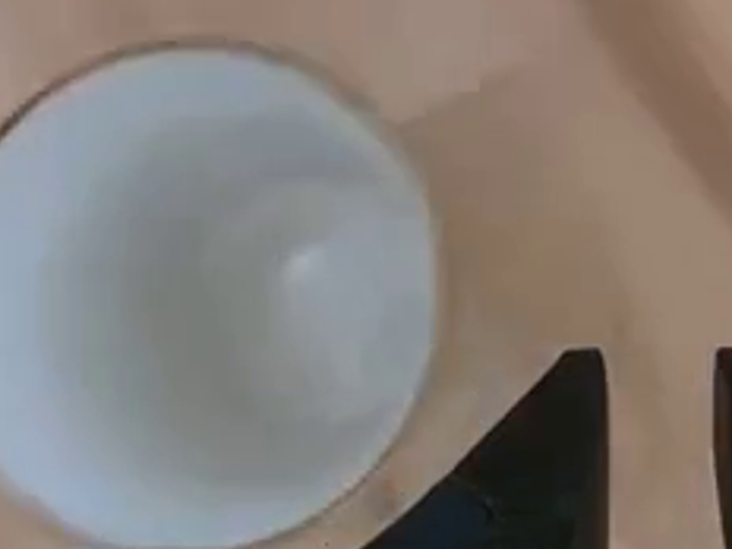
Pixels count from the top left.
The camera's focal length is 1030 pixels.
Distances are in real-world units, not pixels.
measured distance the spot at x=657, y=295 to the spot at x=575, y=424	220 millimeters
larger camera distance the spot at x=178, y=11 or the spot at x=86, y=320	the spot at x=178, y=11
est. distance the spot at x=93, y=77 to the spot at x=613, y=257	160 millimeters
distance camera to the spot at x=613, y=257	296 millimeters
measured distance the spot at x=178, y=11 to the spot at x=638, y=342	172 millimeters
distance camera to the spot at x=93, y=77	197 millimeters
z offset the spot at x=638, y=342 from the spot at x=575, y=424	209 millimeters
depth of the spot at x=657, y=295	293 millimeters
